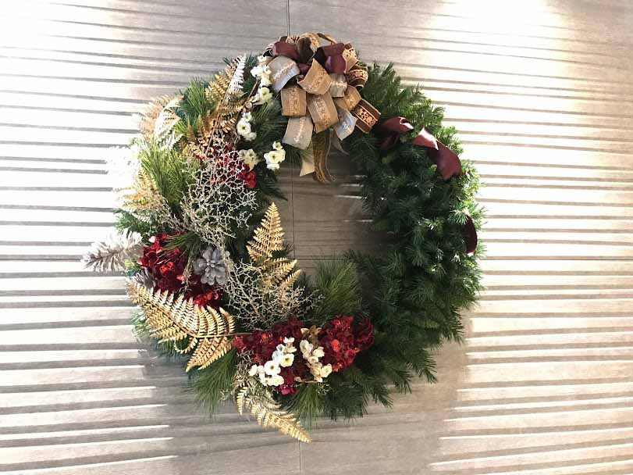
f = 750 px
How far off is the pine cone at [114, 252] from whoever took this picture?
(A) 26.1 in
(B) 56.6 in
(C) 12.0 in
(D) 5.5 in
(B)
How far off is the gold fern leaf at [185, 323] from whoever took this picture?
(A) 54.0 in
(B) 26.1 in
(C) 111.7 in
(A)
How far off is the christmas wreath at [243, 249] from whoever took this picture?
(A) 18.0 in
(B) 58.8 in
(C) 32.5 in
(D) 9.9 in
(B)
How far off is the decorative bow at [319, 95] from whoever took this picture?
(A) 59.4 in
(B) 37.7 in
(A)
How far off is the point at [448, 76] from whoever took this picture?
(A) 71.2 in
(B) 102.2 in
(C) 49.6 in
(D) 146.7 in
(A)
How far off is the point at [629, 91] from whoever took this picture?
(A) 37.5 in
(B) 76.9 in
(B)
